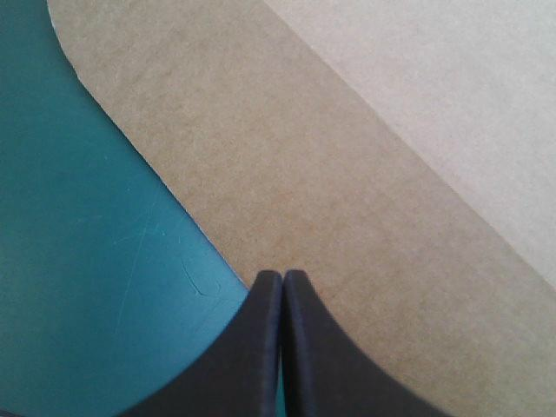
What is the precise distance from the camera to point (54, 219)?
0.216 metres

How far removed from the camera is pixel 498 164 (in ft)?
0.710

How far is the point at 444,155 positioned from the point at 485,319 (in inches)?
3.12

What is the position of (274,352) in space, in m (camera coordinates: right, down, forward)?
(-0.001, 0.030, 0.080)

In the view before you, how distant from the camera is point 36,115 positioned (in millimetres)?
233

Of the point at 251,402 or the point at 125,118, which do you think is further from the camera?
the point at 125,118

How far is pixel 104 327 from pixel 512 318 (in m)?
0.186

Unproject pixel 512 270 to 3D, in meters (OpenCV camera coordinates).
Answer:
(0.109, 0.038, 0.201)

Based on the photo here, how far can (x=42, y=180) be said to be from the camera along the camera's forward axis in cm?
22.2

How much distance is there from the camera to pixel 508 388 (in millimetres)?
187

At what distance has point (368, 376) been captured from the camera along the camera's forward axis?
0.233 feet

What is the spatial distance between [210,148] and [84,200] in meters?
0.069

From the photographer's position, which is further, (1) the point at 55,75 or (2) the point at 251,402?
(1) the point at 55,75

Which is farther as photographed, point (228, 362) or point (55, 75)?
point (55, 75)

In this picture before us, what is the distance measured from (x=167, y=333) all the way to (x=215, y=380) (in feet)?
0.466

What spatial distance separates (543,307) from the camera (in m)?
0.196

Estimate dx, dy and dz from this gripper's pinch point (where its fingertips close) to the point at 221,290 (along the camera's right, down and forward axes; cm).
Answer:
(-2.8, 1.6, 8.2)

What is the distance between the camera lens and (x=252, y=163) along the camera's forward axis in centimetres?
21.8

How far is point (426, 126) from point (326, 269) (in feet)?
0.297

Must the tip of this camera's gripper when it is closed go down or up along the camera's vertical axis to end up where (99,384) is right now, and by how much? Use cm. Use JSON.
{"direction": "down", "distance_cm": 5.5}

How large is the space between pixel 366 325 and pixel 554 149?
5.15 inches

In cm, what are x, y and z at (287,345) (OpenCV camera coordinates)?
(0.2, 3.5, 9.6)

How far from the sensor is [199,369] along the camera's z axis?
0.235 feet

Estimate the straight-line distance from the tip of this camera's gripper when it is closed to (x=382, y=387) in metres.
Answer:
0.057

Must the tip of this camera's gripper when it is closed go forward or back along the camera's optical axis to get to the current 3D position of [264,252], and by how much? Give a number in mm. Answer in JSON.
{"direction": "forward", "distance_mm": 84}
